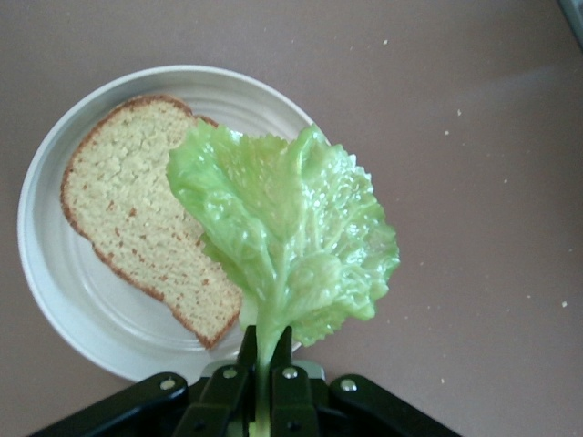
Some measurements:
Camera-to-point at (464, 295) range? 0.278 m
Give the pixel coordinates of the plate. (50, 291)
